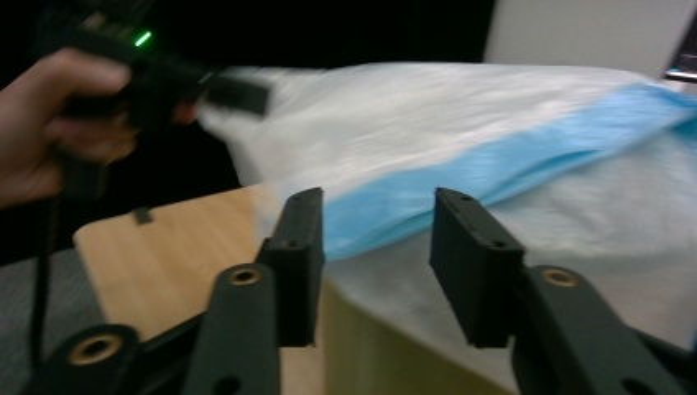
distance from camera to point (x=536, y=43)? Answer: 1647 mm.
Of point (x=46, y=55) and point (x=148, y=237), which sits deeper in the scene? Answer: Point (x=148, y=237).
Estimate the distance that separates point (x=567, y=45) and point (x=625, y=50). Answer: 213 mm.
